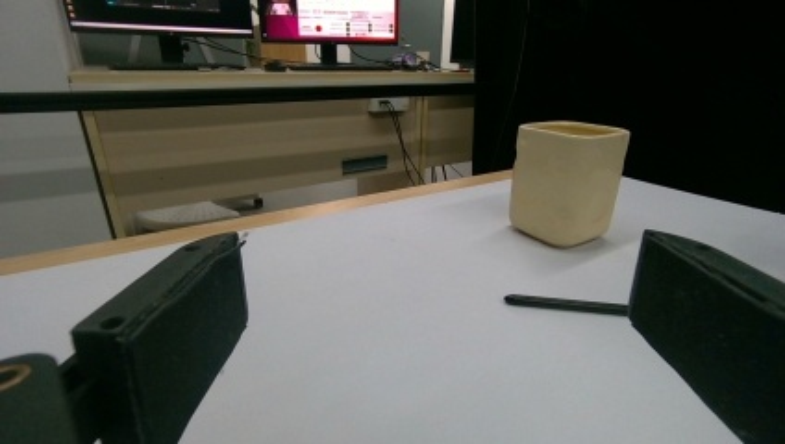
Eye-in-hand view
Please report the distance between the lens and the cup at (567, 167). 35.6 centimeters.
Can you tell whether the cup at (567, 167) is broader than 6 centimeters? Yes.
